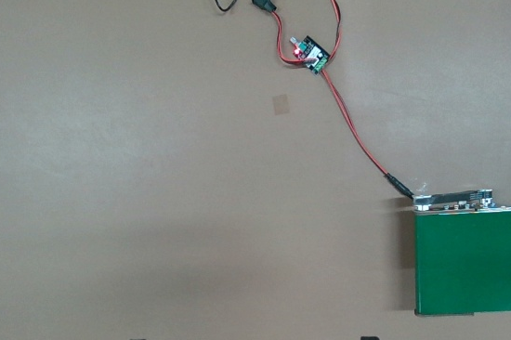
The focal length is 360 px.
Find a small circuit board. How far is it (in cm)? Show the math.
Pixel: (307, 48)
Opposite edges: (292, 37), (323, 66)
Size in the image = √((323 - 292)² + (66 - 37)²) = 42 px
Physical size ≈ 6.6 cm
Distance = focal length · physical size / size in the image = 360 · 6.6 / 42 = 56.6 cm
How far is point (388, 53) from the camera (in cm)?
54.4
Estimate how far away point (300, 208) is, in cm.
58.9
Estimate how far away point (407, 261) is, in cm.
58.8
